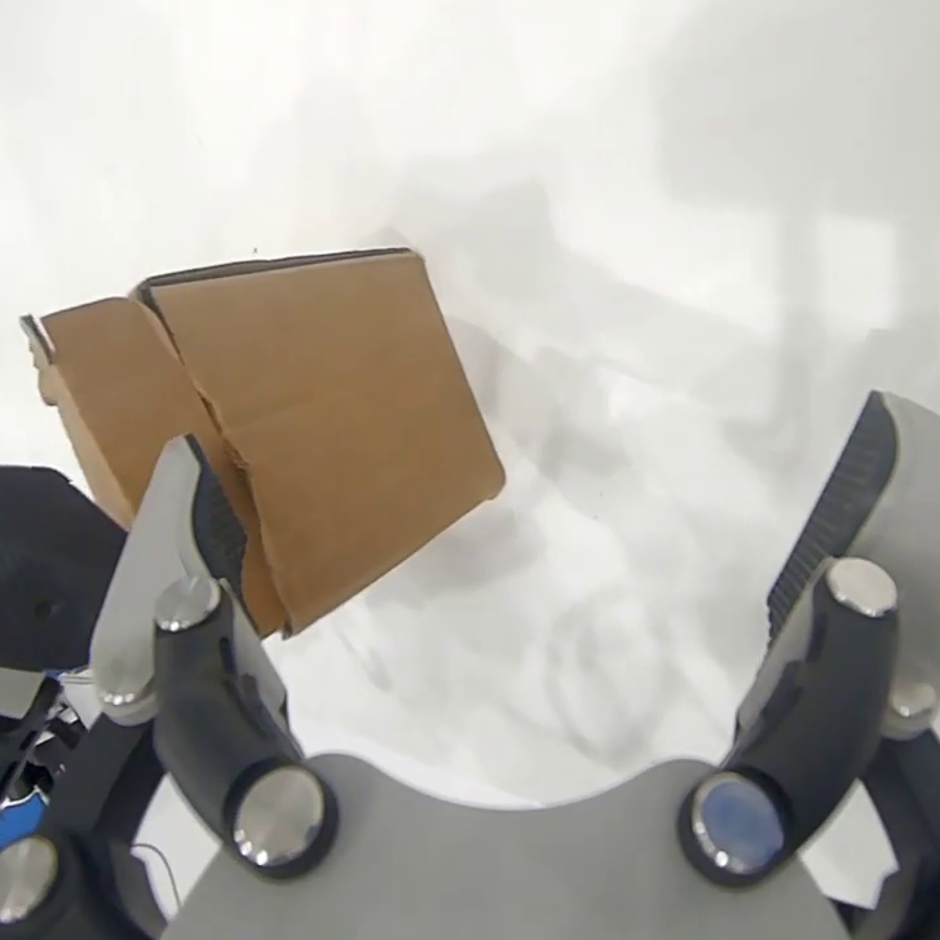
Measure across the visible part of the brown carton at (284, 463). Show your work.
Physical size ≈ 8.1 cm
Endpoints: (208, 268), (339, 604)
Apparent size = √((339 - 208)² + (604 - 268)²) = 361 px
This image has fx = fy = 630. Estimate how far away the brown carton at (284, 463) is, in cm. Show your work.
Depth = focal length × physical size / apparent size = 630 × 8.1 / 361 = 14.1 cm
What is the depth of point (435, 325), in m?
0.18
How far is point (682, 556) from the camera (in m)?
0.17
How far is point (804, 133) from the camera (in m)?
0.12
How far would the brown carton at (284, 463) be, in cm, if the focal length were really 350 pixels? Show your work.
Depth = focal length × physical size / apparent size = 350 × 8.1 / 361 = 7.9 cm
